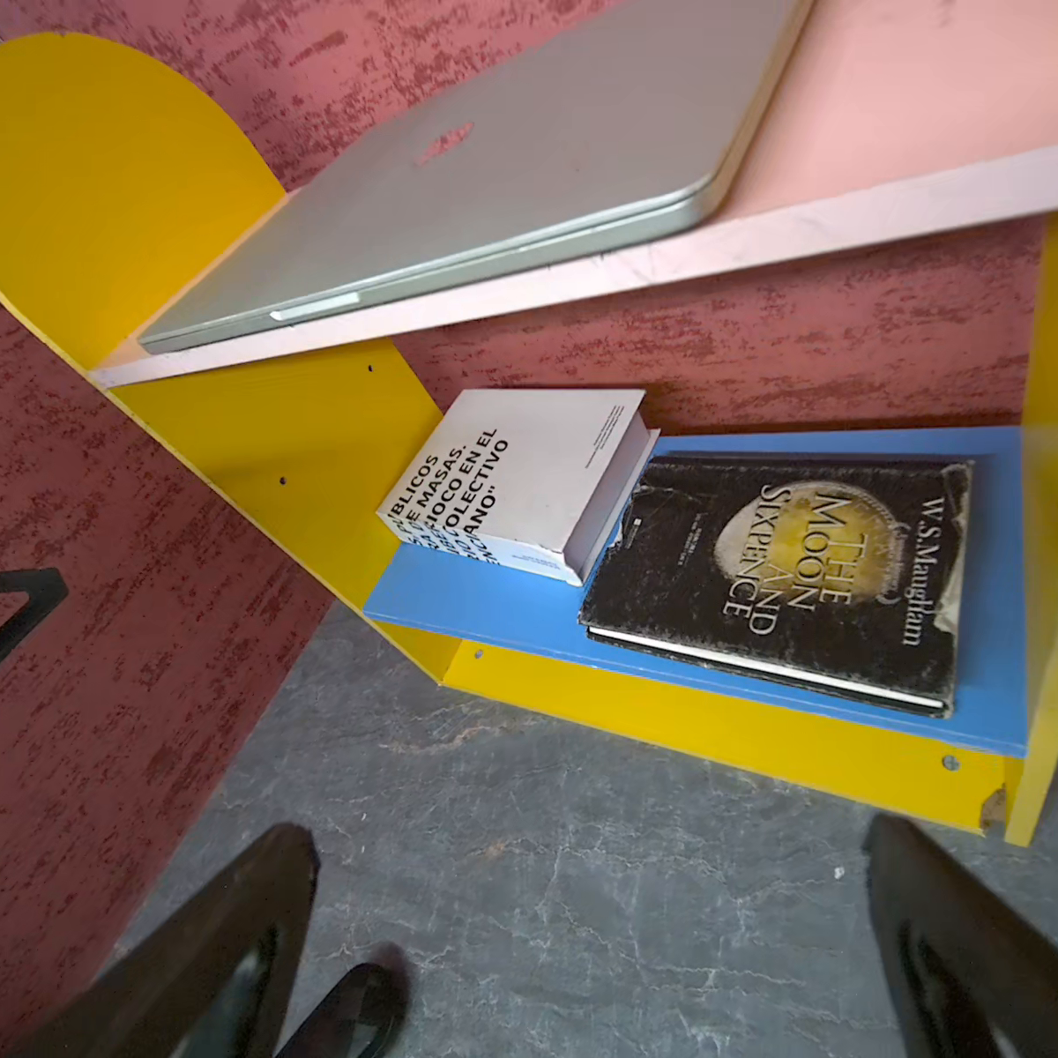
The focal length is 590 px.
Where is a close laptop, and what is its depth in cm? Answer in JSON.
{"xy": [581, 152], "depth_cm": 18.3}
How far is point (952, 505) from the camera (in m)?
0.341
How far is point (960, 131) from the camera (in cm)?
12.5
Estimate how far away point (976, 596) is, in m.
0.328
